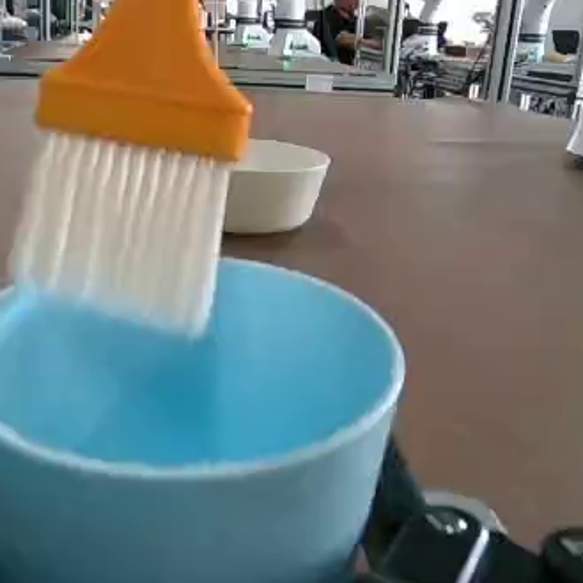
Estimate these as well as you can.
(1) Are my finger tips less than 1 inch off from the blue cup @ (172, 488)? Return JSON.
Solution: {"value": false}
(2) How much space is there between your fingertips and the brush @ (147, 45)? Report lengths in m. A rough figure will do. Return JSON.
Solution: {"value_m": 0.09}
